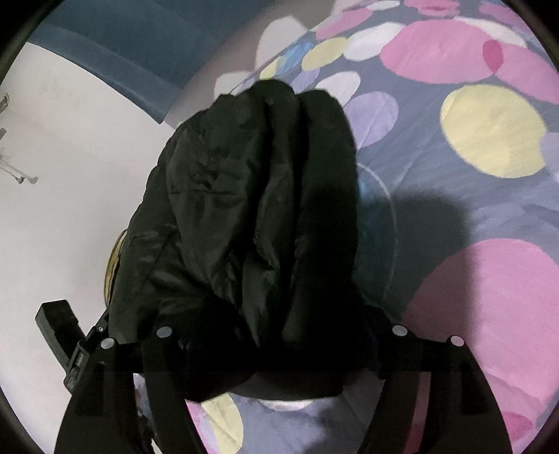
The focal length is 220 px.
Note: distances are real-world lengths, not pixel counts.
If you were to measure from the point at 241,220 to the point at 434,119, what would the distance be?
15.5 centimetres

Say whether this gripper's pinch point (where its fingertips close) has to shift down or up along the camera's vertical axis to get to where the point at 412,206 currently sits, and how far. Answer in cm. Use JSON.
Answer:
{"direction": "up", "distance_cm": 5.3}

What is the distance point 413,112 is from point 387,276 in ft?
0.42

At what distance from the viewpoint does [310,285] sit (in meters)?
0.10

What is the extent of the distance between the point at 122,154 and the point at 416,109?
50.04 inches

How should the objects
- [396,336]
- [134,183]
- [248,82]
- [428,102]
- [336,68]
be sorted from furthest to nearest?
[134,183] > [248,82] > [336,68] > [428,102] > [396,336]

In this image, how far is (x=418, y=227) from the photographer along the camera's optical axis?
10.3 centimetres

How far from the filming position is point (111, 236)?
0.91 m

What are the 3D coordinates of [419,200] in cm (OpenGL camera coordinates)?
(8.0, 2.0, -10.7)

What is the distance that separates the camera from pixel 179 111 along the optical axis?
69.4cm

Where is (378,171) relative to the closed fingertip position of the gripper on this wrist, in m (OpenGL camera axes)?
(0.065, 0.081, -0.005)

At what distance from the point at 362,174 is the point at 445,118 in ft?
0.27

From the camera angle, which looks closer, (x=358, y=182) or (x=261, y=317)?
(x=261, y=317)

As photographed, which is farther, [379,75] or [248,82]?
[248,82]

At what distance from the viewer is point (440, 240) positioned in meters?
0.09

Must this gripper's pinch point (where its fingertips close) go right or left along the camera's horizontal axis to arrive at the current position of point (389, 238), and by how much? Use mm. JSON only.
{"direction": "right", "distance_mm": 60}

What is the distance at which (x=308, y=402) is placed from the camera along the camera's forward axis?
101mm

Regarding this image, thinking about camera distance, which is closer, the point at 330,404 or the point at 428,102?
the point at 330,404

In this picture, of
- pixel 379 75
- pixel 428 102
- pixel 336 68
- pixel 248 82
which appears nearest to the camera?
pixel 428 102

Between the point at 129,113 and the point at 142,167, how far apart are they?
363 millimetres

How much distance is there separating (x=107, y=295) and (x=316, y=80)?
85.7 centimetres

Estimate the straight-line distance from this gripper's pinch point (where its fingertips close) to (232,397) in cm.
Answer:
10.7

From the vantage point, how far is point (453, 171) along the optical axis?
9.4cm

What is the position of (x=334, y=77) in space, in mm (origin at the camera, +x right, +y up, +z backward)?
(66, 205, -219)

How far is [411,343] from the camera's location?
0.06 m

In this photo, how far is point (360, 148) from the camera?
0.504 ft

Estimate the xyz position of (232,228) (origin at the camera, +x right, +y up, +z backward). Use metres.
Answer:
(-0.031, 0.003, -0.123)
